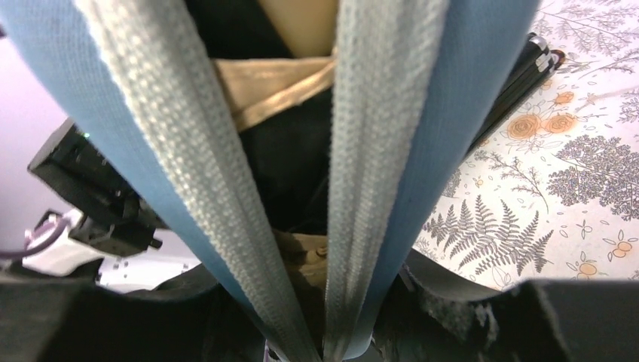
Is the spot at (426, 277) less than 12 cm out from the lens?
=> Yes
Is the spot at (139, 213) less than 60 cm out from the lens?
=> Yes
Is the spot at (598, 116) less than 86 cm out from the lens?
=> Yes
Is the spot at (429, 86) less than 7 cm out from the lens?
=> Yes
